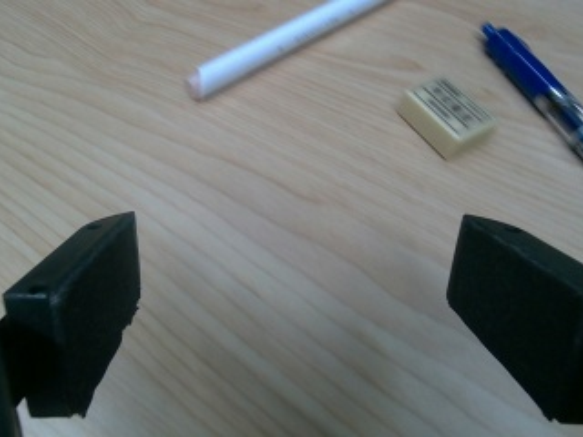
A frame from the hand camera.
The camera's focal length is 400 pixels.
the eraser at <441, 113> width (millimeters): 33
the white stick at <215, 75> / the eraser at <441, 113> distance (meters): 0.095
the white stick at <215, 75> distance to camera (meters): 0.173
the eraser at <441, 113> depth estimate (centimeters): 15.5
